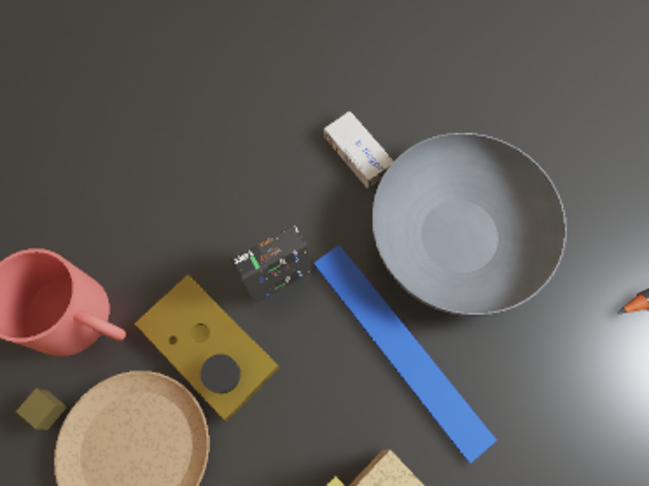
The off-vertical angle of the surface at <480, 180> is 63 degrees.
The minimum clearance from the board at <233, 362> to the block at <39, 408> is 93 mm.
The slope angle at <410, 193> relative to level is 29 degrees.
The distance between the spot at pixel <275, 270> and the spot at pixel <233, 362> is 91 mm.
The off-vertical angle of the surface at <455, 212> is 90 degrees.
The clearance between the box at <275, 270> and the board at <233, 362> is 26 mm.
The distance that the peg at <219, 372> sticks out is 16 mm.
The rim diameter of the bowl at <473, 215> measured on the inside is 177 mm.
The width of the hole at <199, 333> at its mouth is 18 mm.
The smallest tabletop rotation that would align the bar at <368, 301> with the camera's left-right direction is 53 degrees.
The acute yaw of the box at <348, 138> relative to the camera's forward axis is 33 degrees.
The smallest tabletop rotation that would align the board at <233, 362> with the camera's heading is 42 degrees.
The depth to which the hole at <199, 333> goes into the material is 7 mm.
